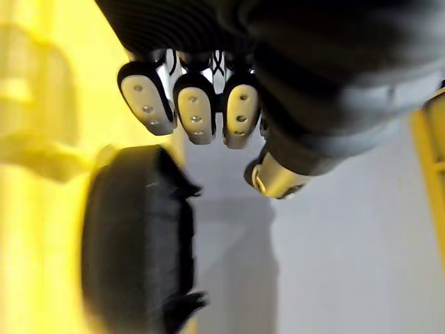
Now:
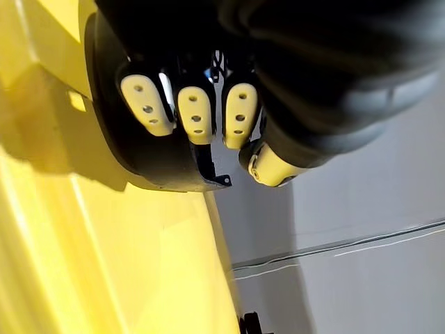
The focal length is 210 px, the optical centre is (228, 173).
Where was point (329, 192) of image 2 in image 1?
[310, 299]
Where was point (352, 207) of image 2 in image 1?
[334, 320]
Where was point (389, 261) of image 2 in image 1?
out of view
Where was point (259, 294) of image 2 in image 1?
out of view
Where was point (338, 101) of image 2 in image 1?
on the gripper
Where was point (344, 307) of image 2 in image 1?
out of view
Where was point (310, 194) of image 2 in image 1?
[290, 298]
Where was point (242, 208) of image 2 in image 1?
[215, 304]
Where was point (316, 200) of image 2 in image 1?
[295, 306]
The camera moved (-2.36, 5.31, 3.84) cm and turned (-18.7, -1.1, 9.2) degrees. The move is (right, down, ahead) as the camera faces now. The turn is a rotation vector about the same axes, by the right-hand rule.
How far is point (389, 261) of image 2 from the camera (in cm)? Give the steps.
Match in image 1: out of view, so can't triangulate
Depth ≈ 76.7 cm
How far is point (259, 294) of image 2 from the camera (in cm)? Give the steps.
Match in image 1: out of view, so can't triangulate
Depth ≈ 70.9 cm
